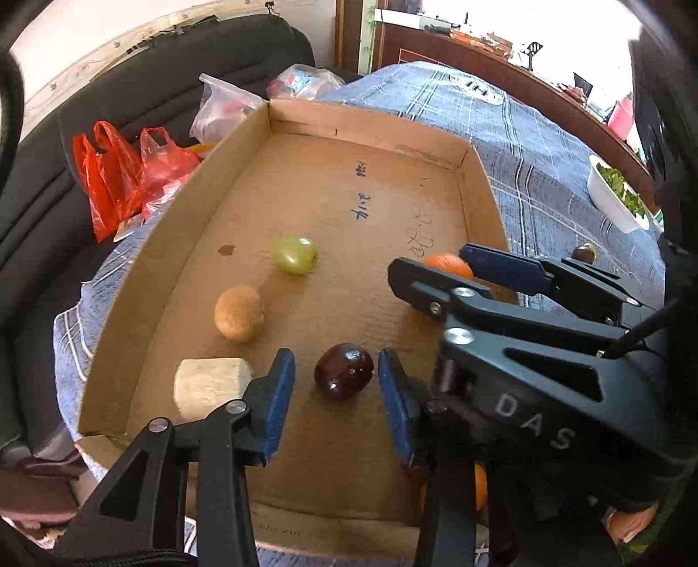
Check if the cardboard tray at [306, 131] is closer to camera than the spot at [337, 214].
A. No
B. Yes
A
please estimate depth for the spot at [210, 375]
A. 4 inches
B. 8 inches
A
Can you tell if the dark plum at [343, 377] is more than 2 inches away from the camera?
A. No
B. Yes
B
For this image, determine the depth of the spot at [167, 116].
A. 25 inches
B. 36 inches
A
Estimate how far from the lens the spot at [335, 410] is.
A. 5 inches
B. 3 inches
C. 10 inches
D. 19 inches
A
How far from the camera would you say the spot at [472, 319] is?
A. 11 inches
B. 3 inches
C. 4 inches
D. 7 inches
B
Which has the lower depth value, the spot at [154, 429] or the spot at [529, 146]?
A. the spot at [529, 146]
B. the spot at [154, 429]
B
